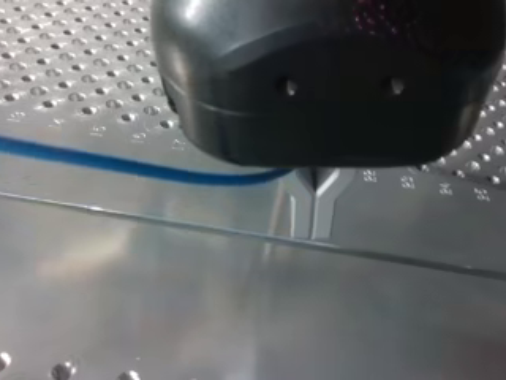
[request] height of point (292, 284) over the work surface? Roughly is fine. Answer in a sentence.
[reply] Its height is 0 cm.
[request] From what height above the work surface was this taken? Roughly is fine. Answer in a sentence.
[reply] It's 15 cm up.
